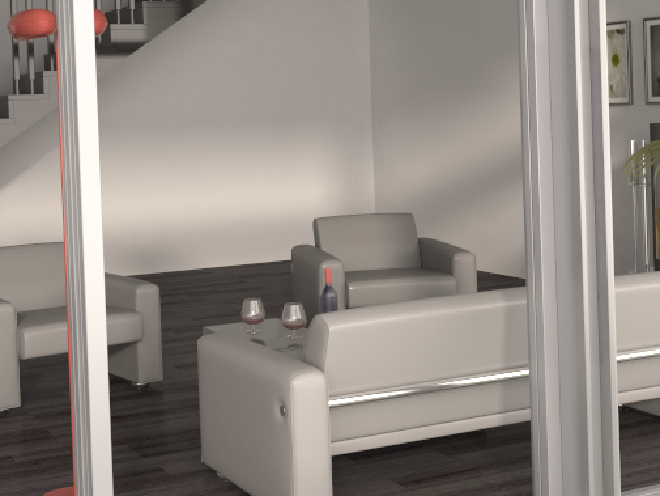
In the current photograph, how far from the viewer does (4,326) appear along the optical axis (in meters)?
5.46

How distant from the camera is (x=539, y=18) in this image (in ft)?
12.2

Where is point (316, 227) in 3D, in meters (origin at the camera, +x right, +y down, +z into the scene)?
(-0.08, -0.13, 7.35)

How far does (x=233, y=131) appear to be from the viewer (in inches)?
412

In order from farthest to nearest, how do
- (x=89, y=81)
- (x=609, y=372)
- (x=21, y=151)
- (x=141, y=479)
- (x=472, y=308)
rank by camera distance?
(x=21, y=151), (x=141, y=479), (x=472, y=308), (x=609, y=372), (x=89, y=81)

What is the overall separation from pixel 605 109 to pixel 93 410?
1.85m

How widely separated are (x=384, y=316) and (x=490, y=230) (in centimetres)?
576

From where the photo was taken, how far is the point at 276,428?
3.97 metres

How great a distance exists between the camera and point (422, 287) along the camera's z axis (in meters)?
6.74

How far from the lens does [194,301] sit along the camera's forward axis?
341 inches

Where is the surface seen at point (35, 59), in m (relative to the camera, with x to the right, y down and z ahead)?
(-2.48, -1.58, 9.54)

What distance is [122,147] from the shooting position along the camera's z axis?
9979 millimetres

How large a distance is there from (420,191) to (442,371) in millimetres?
6386

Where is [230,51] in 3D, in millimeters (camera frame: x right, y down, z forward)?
(-900, -1778, 10389)

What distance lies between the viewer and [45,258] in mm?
6274

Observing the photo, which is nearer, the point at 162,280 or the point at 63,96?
the point at 63,96

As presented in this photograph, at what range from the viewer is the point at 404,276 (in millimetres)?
6766

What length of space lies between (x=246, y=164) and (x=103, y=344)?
7585 mm

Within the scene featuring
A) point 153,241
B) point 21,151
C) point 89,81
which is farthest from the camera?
point 153,241

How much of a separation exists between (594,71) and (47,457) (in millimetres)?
2713

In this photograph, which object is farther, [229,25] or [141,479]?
[229,25]

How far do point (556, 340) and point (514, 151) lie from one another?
5.57 m
